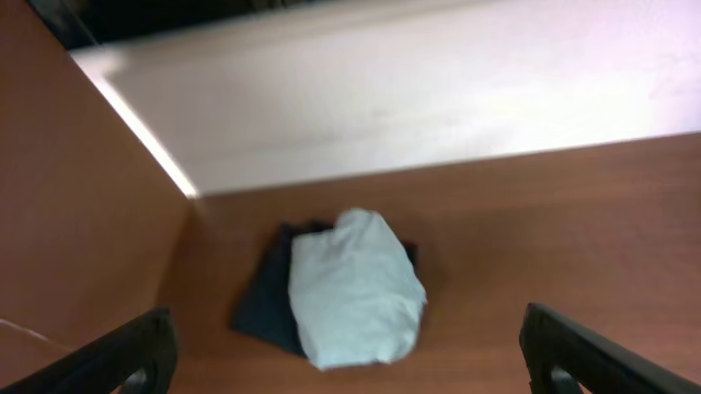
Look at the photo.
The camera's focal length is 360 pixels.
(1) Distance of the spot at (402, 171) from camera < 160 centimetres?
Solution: yes
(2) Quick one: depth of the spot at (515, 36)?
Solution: That's 61 centimetres.
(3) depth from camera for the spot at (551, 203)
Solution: It's roughly 72 centimetres from the lens.
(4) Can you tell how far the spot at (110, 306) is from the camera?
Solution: Close to 64 centimetres.
